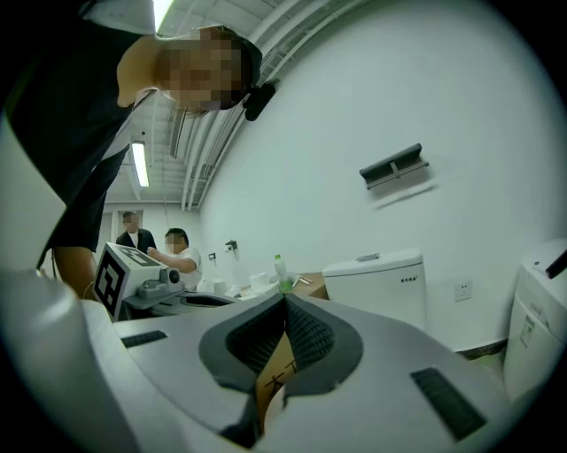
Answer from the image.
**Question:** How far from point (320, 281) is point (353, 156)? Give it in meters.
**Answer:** They're about 0.668 m apart.

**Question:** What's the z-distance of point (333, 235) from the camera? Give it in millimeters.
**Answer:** I'd estimate 725 mm.

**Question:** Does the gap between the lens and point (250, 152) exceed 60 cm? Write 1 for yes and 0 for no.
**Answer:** 1

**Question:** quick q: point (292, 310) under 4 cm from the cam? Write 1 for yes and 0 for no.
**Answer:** 0

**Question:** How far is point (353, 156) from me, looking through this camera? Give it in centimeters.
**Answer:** The camera is 61.4 cm from point (353, 156).

